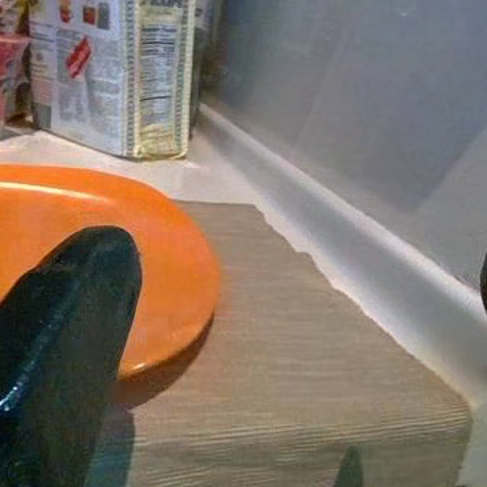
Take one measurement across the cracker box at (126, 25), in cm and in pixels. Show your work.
Physical size ≈ 16.3 cm
Edges: (30, 25), (208, 25)
Size in pixels = 208 − 30 = 178 px
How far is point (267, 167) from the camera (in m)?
0.436
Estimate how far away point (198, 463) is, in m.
0.163
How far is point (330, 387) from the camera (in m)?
0.200
